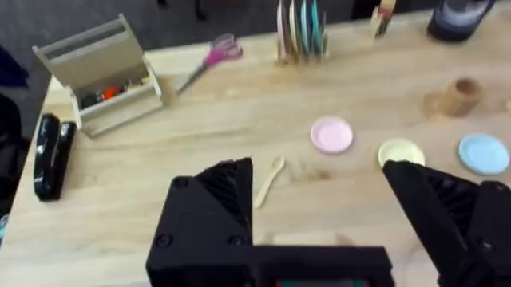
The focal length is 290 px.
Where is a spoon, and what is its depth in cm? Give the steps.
Location: (279, 162)
Edge pixels: (256, 208), (281, 157)
Size in the image = √((281 - 256)² + (208 - 157)²) = 57 px
Actual size ≈ 10.9 cm
Distance = focal length × actual size / size in the image = 290 × 10.9 / 57 = 55.5 cm
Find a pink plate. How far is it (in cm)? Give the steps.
Location: (330, 131)
Edge pixels: (310, 135), (352, 135)
Size in the image = 352 - 310 = 42 px
Actual size ≈ 7.9 cm
Distance = focal length × actual size / size in the image = 290 × 7.9 / 42 = 54.5 cm
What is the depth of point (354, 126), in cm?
57.9
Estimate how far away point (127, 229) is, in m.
0.527
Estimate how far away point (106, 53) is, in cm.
61.5
